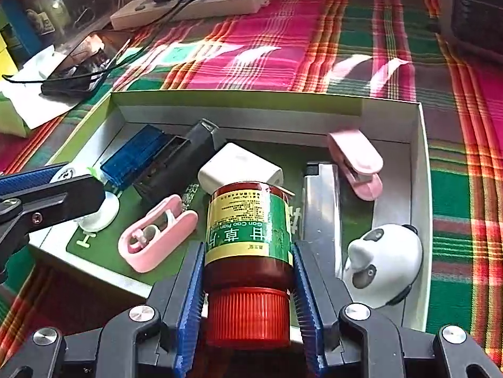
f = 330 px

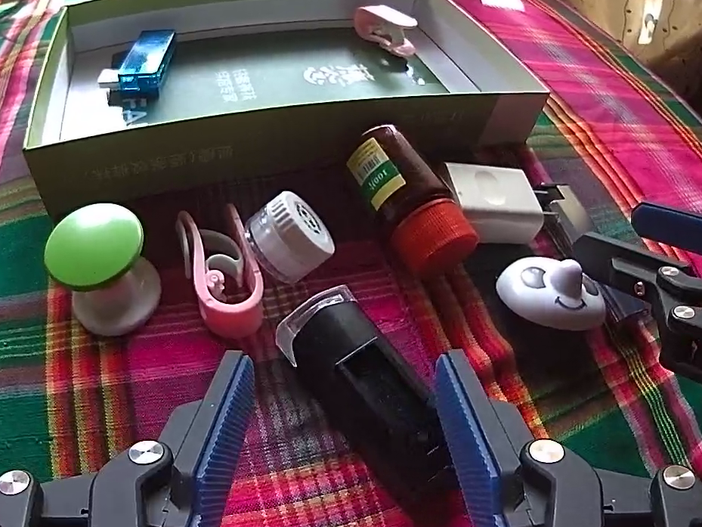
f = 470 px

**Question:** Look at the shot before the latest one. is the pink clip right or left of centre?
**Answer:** Left.

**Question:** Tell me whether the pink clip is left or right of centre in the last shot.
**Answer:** Left.

